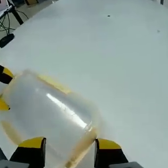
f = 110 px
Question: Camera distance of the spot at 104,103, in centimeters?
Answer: I'd estimate 20.5 cm.

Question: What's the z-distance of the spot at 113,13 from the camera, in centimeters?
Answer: Roughly 37.6 cm from the viewpoint.

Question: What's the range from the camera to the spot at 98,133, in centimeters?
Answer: Close to 17.9 cm.

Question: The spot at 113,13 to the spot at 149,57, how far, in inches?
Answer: Roughly 10.6 in in a straight line.

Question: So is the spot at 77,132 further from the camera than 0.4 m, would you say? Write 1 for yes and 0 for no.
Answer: 0

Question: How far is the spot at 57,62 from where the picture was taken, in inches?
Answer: Around 10.8 in.

